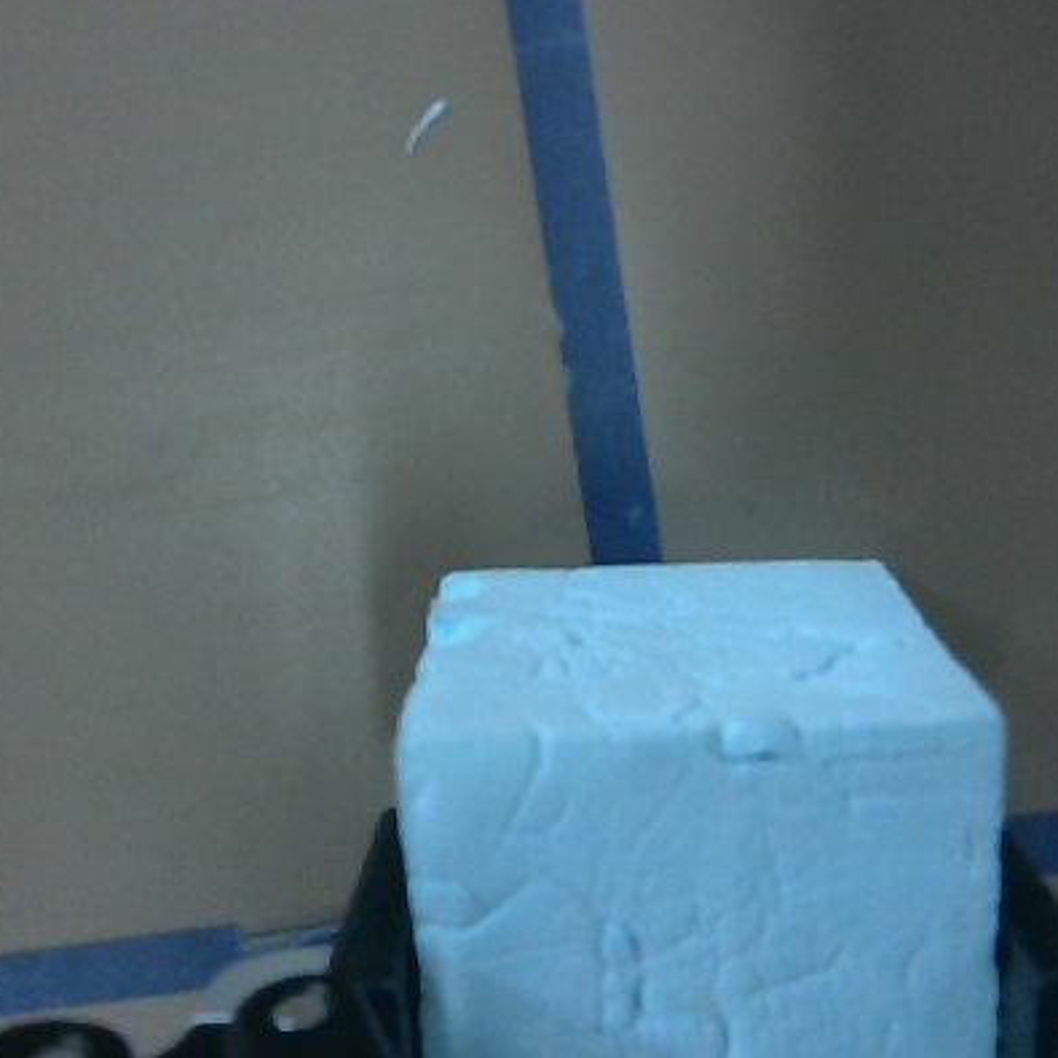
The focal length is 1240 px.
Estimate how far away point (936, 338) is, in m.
0.170
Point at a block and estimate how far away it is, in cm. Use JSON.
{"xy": [703, 791], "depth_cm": 12.0}
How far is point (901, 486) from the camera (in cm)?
17.4
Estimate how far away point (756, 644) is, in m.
0.137
